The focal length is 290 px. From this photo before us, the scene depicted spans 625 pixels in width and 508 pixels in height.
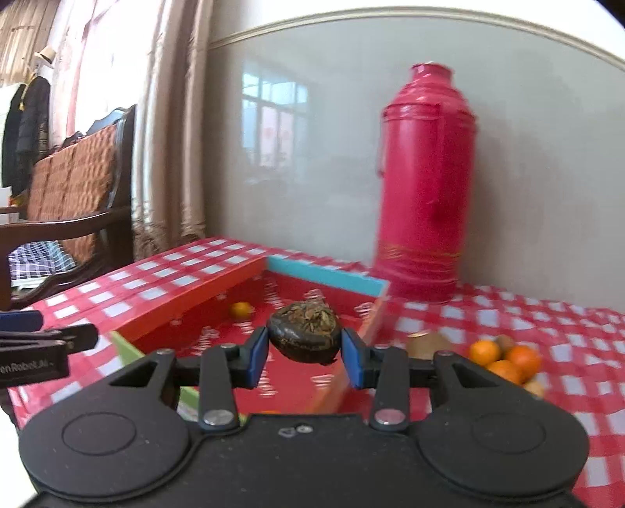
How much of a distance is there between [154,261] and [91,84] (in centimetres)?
156.6

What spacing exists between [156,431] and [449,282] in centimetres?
42.7

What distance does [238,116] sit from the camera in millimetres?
636

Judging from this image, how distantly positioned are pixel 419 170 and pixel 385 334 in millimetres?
216

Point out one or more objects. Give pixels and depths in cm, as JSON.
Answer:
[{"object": "dark scaly fruit", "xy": [305, 335], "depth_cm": 11.6}]

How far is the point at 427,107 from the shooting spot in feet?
1.053

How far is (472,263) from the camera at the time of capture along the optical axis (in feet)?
1.591

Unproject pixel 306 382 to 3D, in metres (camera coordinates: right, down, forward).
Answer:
(0.001, 0.104, 0.242)

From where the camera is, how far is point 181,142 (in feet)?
2.097

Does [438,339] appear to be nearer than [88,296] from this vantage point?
Yes

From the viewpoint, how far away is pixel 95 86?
108.9cm

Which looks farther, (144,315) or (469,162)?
(469,162)

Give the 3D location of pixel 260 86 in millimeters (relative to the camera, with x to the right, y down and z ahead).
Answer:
(-104, -419, 588)

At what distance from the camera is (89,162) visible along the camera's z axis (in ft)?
2.500

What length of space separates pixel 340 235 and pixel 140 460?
1.894ft

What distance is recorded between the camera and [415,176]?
36.1cm

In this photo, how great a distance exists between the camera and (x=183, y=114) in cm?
61.0

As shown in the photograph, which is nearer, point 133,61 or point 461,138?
point 461,138
